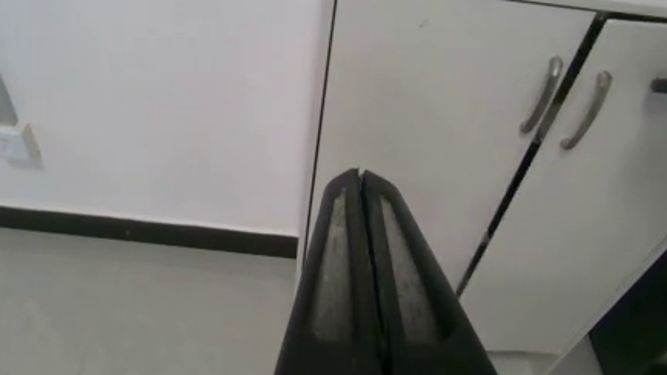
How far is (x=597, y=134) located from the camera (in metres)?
0.55

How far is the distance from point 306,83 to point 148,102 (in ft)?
0.90

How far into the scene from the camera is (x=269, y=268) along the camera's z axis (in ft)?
3.59

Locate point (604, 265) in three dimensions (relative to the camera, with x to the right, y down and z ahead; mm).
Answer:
(378, 109, 709)

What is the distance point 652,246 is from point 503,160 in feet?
0.90

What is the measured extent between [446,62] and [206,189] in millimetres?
631

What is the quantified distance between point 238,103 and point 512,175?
1.531ft

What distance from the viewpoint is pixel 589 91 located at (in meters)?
0.52

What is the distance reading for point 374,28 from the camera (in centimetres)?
46.3

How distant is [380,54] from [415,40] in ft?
0.11

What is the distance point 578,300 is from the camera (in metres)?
0.77

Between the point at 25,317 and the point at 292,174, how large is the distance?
23.26 inches

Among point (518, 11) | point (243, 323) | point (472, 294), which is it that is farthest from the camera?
point (243, 323)

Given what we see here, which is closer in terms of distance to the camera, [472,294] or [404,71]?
[404,71]

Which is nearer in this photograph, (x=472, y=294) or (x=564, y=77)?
(x=564, y=77)

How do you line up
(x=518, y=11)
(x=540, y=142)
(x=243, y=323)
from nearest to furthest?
1. (x=518, y=11)
2. (x=540, y=142)
3. (x=243, y=323)

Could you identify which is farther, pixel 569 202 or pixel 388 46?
pixel 569 202

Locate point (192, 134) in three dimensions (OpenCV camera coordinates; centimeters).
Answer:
(-25.2, -9.5, 90.1)

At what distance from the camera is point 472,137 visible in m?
0.56

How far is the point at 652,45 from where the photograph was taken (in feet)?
1.59

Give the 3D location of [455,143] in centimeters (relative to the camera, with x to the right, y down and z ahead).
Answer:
(13.3, -4.8, 56.2)

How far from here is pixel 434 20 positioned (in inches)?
18.19

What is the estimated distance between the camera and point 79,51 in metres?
0.80
